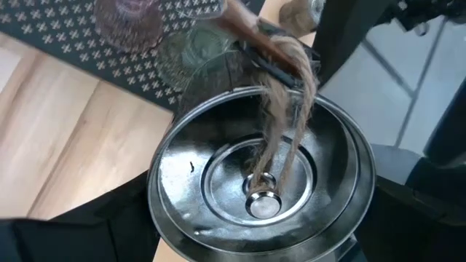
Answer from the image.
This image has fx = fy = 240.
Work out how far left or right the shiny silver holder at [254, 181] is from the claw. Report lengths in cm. left 0.3 cm
